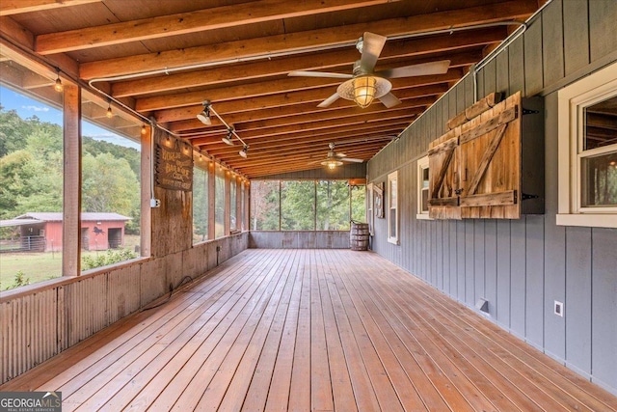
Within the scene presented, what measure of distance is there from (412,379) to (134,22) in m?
3.61

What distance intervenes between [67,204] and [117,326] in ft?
4.60

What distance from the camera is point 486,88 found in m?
3.51

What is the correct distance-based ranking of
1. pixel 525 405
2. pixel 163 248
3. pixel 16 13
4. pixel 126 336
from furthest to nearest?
pixel 163 248
pixel 126 336
pixel 16 13
pixel 525 405

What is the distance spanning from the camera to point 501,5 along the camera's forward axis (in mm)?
2764

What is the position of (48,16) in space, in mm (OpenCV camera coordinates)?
(-2042, -1485, 2342)

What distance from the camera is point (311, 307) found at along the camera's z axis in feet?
12.8

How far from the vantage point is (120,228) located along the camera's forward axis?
3.76 m

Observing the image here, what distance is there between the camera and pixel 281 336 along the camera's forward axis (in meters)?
2.98

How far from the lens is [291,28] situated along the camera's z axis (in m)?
2.90

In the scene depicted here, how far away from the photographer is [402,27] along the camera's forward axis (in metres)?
2.89

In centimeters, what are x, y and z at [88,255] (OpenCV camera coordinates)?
(-235, 53, 318)

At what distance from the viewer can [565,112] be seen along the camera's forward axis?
2350 mm

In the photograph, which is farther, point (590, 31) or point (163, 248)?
point (163, 248)

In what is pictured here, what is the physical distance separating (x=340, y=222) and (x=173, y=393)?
914 cm

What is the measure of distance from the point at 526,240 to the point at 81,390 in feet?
12.6

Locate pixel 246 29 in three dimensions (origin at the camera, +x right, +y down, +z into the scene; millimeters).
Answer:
(-592, -1680, 2836)

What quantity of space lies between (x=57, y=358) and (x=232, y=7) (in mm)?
3308

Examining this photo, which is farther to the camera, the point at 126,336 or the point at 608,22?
the point at 126,336

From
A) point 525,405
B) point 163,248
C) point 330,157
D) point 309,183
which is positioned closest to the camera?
point 525,405

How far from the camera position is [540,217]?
2639mm

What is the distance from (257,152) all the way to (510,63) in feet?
18.0
